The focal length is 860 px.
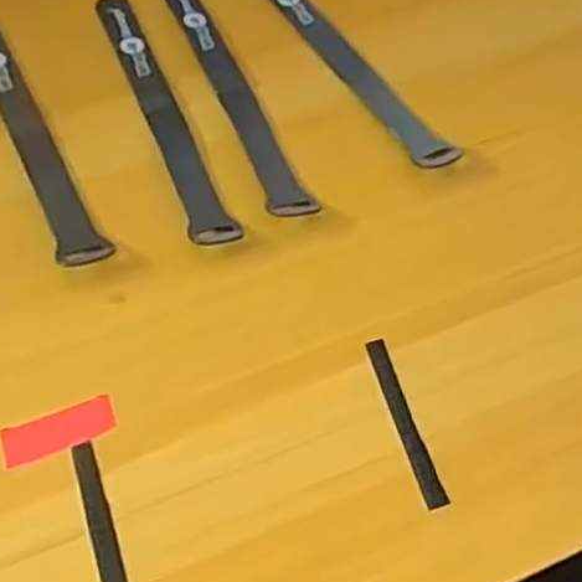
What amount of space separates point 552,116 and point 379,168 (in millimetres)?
104

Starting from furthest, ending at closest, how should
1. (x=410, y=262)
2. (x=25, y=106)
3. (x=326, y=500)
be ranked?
1. (x=25, y=106)
2. (x=410, y=262)
3. (x=326, y=500)

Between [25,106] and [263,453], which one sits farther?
[25,106]

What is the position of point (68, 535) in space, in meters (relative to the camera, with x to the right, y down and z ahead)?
(-0.093, 0.104, 0.388)

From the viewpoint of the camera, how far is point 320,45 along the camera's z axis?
508mm

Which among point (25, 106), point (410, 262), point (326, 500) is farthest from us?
point (25, 106)

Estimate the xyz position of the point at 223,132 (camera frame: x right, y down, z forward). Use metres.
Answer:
(-0.035, -0.087, 0.479)

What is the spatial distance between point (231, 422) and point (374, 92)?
0.203 m

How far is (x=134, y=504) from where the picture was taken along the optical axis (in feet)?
1.287

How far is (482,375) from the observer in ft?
1.317

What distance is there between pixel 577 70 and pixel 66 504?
352 millimetres

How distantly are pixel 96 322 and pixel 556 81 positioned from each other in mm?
283

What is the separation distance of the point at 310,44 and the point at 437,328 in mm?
198

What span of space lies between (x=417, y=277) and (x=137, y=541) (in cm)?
17.7

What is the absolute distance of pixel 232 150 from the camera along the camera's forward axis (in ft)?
1.550

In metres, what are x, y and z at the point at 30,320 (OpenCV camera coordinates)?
(-0.123, 0.014, 0.437)

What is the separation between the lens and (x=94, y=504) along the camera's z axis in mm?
393

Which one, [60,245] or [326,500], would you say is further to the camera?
[60,245]

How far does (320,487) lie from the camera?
39.5 centimetres

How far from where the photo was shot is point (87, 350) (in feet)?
1.405

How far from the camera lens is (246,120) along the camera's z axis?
48.3cm

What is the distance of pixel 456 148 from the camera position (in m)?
0.462

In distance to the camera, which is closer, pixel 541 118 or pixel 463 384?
pixel 463 384
